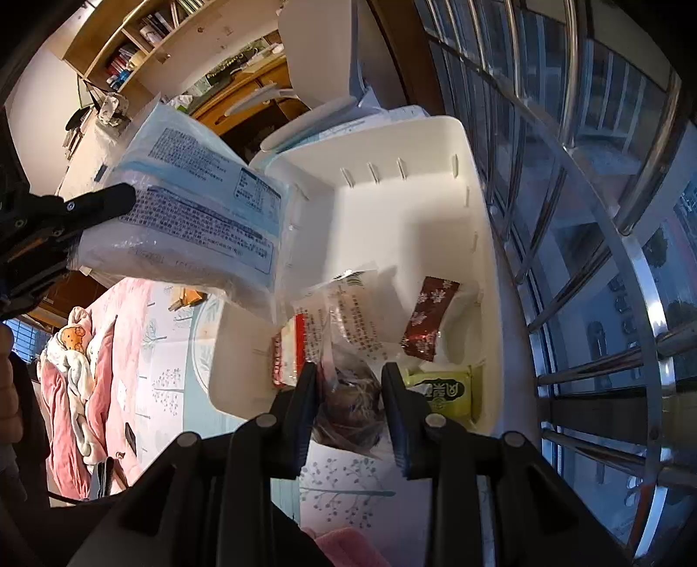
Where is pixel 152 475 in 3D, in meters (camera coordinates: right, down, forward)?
(-0.053, 0.047, 0.045)

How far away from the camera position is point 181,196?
0.119 m

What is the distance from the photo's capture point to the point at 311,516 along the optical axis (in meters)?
0.224

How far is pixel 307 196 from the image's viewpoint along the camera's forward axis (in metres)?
0.376

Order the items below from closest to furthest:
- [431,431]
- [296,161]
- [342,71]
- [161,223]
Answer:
[431,431]
[161,223]
[296,161]
[342,71]

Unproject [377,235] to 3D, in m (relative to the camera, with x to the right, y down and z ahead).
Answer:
(0.035, -0.078, 0.315)

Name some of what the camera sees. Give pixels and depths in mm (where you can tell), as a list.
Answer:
- yellow-green packet [443, 391]: 210 mm
- bin [483, 244]

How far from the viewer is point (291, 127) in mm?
459

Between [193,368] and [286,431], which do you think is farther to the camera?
[193,368]

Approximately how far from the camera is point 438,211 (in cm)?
29.4

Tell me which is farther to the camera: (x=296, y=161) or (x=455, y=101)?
(x=455, y=101)

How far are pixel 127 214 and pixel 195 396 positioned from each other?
1.115 ft

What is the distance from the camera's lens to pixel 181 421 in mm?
343

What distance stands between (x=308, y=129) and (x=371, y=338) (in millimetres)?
454

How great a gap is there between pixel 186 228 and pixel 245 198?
47 mm

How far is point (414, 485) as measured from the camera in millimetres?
205

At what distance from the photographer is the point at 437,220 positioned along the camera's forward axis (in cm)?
29.1

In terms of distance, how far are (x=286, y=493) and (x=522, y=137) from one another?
58.9cm
